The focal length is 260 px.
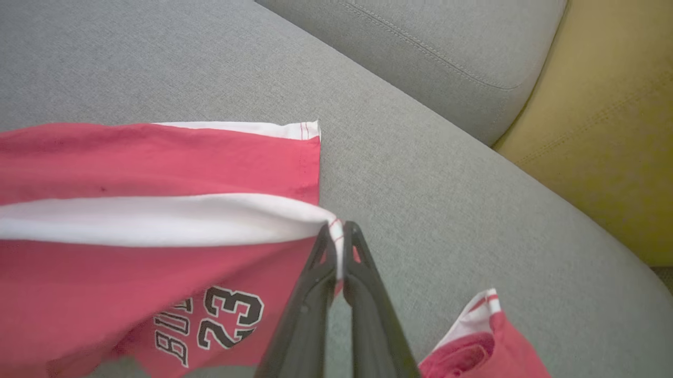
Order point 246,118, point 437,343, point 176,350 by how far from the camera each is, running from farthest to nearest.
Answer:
1. point 246,118
2. point 437,343
3. point 176,350

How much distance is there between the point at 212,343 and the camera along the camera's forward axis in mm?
173

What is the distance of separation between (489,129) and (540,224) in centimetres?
19.9

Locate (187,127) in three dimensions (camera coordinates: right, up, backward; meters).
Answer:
(-0.131, 0.073, -0.225)

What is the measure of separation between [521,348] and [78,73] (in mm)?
467

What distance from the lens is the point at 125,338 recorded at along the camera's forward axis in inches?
6.92

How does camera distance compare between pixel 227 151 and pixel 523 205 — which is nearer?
pixel 227 151

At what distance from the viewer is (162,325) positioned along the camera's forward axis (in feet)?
0.574

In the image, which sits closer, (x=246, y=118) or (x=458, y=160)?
(x=246, y=118)

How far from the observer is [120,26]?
27.3cm

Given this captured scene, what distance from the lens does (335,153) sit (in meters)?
0.253

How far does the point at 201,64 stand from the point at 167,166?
135 mm

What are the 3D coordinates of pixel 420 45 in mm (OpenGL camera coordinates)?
(124, 245, -380)

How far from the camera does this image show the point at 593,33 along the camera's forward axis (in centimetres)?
38.3

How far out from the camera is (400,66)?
1.302ft

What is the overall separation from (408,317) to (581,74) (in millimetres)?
431

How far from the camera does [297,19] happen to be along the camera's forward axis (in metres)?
0.419

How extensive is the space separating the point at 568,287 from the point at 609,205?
16.5 cm

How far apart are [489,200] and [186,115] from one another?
1.026ft

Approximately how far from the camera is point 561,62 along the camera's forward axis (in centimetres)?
42.2

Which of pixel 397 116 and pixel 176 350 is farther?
pixel 397 116

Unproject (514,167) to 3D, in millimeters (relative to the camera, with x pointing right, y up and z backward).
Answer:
(208, 50, -301)

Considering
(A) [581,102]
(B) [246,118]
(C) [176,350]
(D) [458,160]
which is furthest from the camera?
(A) [581,102]
